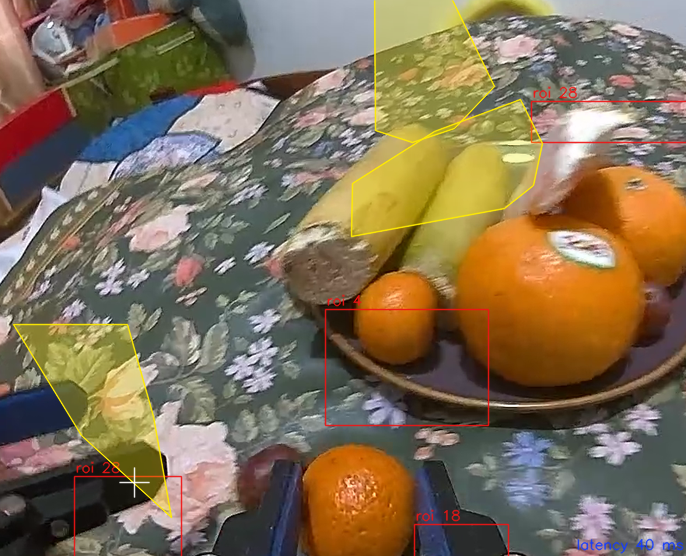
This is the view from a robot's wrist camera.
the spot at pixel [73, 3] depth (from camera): 1440 millimetres
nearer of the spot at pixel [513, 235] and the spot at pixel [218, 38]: the spot at pixel [513, 235]
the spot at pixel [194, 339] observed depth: 218 millimetres
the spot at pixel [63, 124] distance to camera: 955 millimetres
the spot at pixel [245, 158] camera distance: 377 millimetres
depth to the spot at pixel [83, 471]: 99 millimetres
